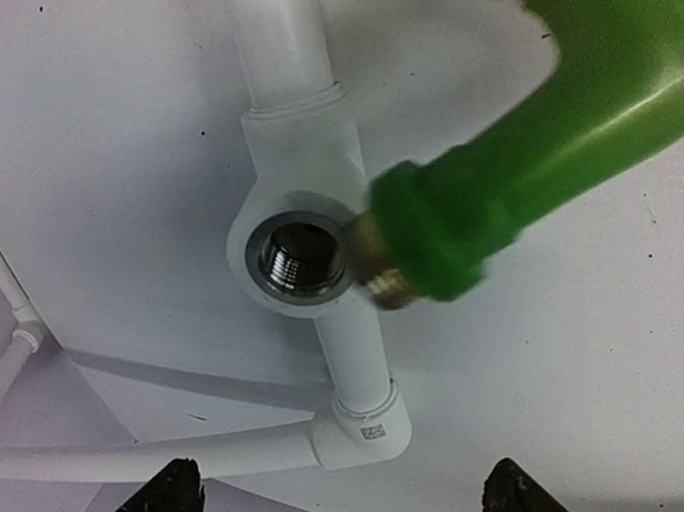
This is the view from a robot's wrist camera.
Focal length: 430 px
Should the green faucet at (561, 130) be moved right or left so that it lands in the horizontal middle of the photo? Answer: Left.
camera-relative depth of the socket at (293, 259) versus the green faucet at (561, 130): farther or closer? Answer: Farther.
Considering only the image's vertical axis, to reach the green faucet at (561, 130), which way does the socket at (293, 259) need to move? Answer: Up.
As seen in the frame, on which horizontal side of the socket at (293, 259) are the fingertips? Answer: Right.
